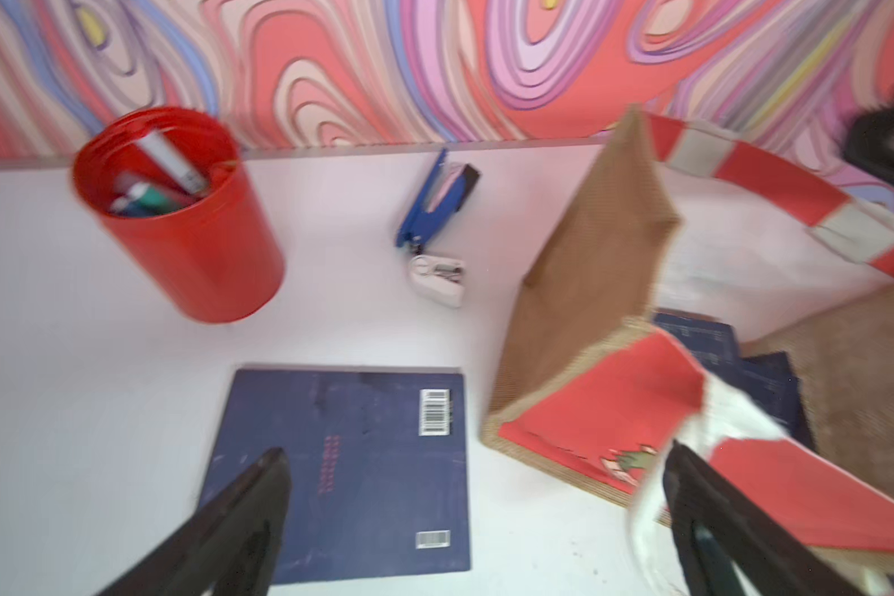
grip width for the red pen cup = 9.9 centimeters
the red pen cup distance from viewpoint = 28.6 centimeters
the navy book located at <371, 431> depth from viewpoint = 33.8 centimeters
the red pen cup located at <205, 250>–the navy book located at <371, 431> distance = 19.5 centimeters
